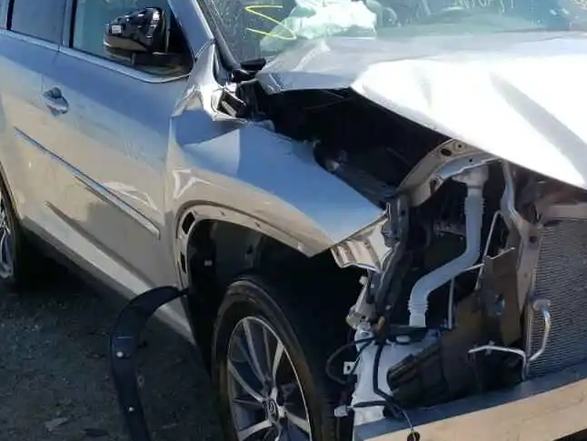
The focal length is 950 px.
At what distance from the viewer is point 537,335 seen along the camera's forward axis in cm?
239

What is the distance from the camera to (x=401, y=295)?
2440 mm

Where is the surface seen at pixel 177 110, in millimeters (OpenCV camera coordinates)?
(-372, -355, 3206)

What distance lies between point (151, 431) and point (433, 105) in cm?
227

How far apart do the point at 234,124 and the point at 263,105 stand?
104 mm

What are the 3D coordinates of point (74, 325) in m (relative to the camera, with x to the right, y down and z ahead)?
(-1.17, 0.57, 5.26)

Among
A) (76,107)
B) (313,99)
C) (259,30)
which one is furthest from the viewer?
(76,107)

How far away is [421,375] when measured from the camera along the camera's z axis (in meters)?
2.33

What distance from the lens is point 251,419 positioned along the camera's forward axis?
3.19m

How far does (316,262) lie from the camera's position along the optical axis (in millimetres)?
2886

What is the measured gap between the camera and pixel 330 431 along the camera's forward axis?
2.54 meters

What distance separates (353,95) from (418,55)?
0.22 meters

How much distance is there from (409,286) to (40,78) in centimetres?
258

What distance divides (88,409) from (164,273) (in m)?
1.10

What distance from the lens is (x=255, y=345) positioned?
3.01 m

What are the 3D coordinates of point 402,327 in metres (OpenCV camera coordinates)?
(0.27, 0.27, 2.38)

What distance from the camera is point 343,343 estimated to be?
2.64 m

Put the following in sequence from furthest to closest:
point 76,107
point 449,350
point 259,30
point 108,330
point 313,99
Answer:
point 108,330
point 76,107
point 259,30
point 313,99
point 449,350

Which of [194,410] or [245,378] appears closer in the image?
[245,378]

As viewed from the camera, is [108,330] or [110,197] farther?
[108,330]

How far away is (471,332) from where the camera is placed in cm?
236

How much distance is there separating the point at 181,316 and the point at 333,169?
3.81ft

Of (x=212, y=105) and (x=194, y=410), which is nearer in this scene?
(x=212, y=105)
